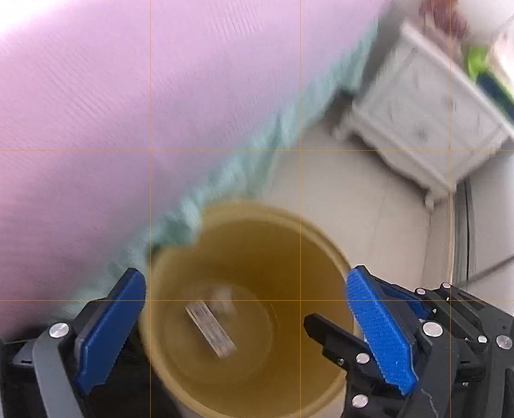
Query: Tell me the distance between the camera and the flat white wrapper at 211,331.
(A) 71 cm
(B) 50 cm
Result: B
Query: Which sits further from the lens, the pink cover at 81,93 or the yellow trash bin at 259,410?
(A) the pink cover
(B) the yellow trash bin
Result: B
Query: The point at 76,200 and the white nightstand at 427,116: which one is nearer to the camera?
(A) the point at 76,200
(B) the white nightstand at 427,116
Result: A
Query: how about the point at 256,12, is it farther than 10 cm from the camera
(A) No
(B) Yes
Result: B
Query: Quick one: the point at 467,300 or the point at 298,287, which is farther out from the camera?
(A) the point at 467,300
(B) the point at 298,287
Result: B
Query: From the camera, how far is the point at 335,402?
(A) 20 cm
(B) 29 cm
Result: B
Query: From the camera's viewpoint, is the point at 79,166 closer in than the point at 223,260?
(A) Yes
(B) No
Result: A
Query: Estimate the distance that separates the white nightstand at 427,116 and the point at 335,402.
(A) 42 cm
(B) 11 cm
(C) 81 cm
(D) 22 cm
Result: C
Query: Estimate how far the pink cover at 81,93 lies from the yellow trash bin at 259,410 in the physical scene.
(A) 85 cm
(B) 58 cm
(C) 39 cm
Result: C
